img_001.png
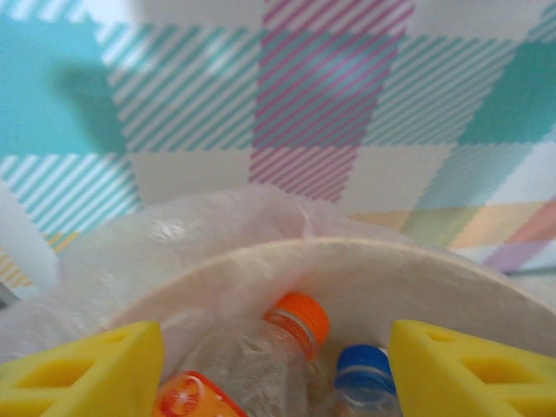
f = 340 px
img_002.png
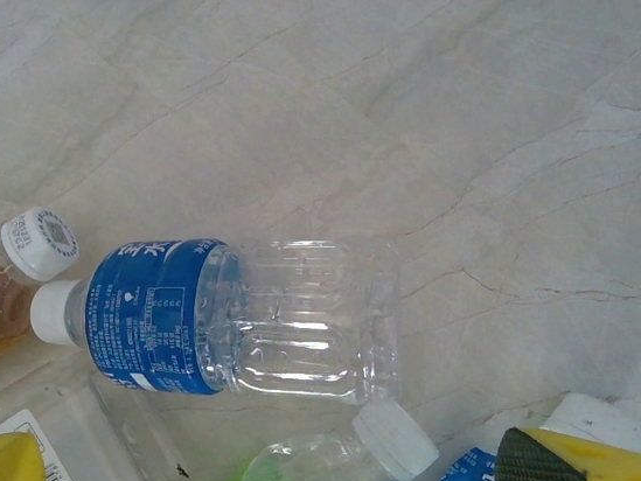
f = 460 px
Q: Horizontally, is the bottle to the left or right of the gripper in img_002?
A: left
